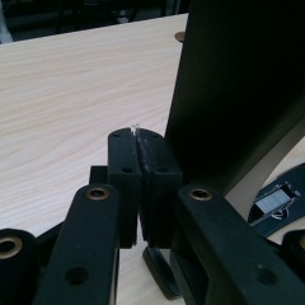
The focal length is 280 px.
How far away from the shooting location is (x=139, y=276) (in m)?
0.232

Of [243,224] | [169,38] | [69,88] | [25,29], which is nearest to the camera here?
[243,224]

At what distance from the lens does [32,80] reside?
36.4 cm

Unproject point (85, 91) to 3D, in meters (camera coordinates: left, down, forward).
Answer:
(0.091, -0.082, 0.368)

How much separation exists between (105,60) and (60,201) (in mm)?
252

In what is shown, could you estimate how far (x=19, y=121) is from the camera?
31.4 cm

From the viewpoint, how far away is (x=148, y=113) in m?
0.362

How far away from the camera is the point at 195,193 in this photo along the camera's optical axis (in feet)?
0.264

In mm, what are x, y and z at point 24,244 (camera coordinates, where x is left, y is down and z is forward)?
(28, 20, 57)

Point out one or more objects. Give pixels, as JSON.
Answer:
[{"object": "stapler", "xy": [253, 96]}]

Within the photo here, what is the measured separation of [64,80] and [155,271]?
0.278 m

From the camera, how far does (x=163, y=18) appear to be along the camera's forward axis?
0.544 m

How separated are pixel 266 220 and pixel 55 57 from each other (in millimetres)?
354

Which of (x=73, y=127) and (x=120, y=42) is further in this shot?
(x=120, y=42)

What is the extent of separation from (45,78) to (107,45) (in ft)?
0.433

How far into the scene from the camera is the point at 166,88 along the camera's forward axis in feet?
1.322

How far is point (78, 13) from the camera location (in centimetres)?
113.2

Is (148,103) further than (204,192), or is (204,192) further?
(148,103)
